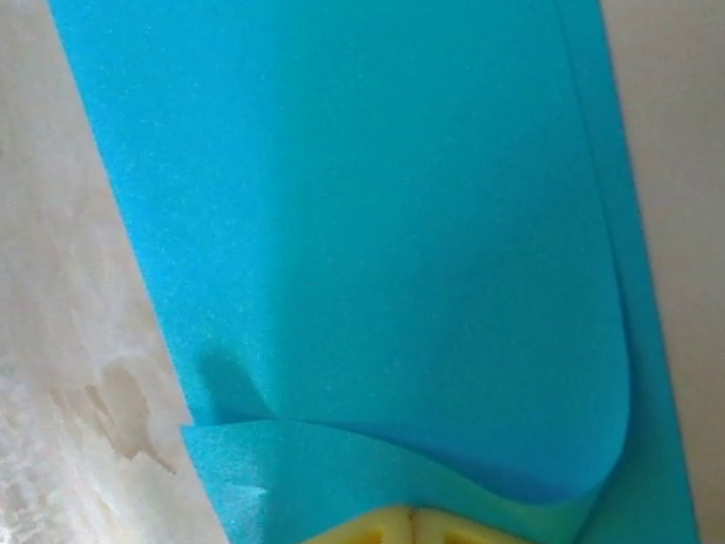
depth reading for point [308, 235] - 4 in
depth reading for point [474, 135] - 3 in
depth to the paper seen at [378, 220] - 3 in
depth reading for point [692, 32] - 2 in
